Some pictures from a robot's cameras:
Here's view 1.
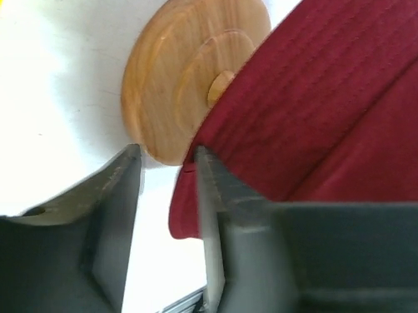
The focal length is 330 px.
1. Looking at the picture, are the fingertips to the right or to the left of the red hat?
left
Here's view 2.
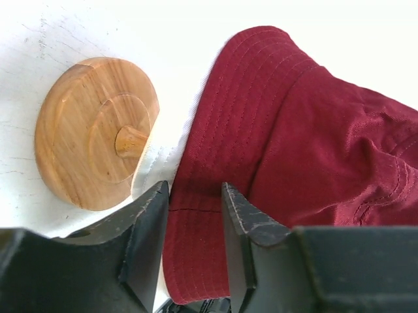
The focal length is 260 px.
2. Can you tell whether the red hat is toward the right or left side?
right
